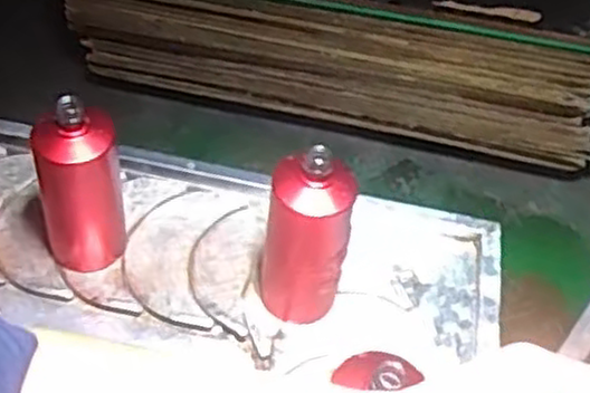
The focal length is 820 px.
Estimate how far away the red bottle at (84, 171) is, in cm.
86.5
